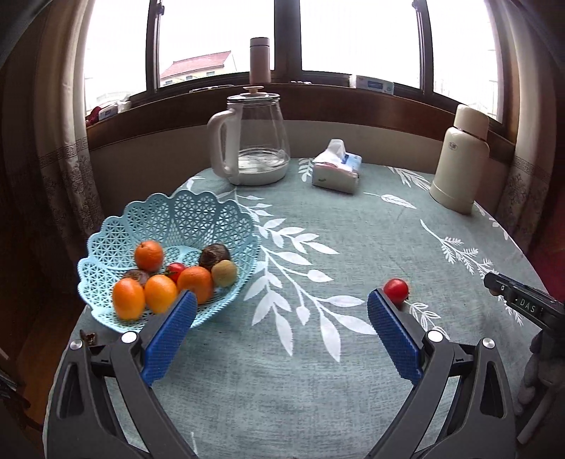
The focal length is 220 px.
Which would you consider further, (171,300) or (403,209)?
(403,209)

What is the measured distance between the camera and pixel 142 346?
0.061 meters

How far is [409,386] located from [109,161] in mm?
1068

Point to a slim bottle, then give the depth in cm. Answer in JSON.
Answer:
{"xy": [260, 60], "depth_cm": 49.5}

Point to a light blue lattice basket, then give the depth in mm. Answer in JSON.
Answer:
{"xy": [170, 212], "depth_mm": 285}

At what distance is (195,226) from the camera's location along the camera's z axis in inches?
11.45

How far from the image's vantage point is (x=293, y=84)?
52.8 centimetres

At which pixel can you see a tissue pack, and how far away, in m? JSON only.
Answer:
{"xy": [337, 168], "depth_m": 0.408}

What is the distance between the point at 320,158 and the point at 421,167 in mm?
450

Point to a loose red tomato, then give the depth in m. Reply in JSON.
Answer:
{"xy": [396, 290], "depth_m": 0.203}

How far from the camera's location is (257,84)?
21.14 inches

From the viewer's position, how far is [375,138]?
1.951 ft

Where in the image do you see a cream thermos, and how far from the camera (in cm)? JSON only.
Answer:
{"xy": [459, 159], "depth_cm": 33.3}

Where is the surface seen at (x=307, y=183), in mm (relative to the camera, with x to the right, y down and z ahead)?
(57, -104, 457)

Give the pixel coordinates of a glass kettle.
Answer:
(258,141)

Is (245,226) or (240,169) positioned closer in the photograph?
(245,226)

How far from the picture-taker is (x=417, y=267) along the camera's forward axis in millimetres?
254

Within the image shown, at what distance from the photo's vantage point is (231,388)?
0.461ft

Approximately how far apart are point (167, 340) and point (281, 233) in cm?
24.7

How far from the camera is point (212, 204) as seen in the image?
28.8 cm

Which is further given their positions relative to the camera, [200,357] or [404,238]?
[404,238]

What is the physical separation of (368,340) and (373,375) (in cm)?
3.8

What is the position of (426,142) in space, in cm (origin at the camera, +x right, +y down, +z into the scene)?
(49.8, -30.4, 57.3)
